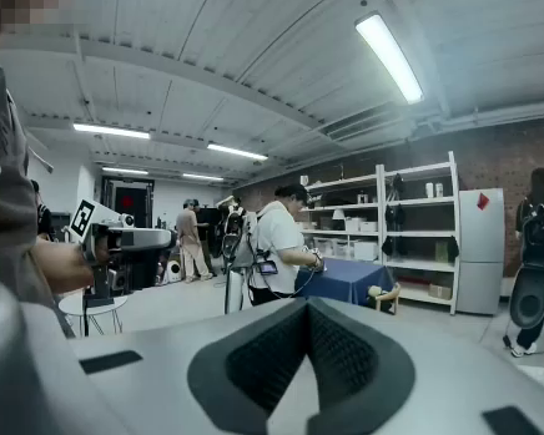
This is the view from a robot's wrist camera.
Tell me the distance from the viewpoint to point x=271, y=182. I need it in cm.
585 centimeters
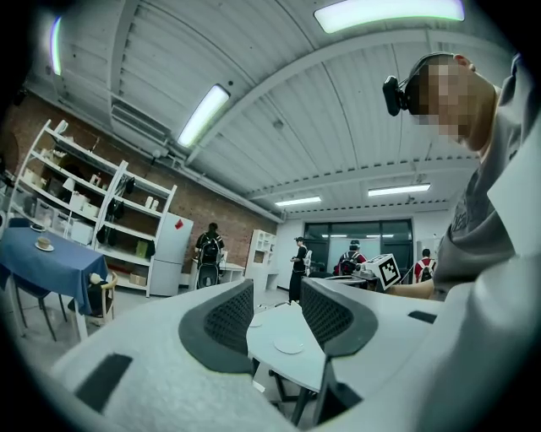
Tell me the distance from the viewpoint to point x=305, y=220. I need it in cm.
470 centimeters
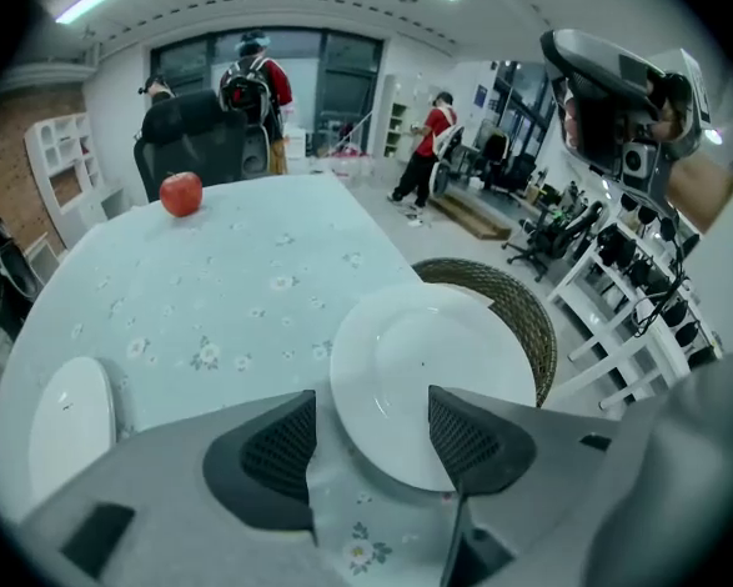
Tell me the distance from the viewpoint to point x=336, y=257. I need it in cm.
20 centimeters
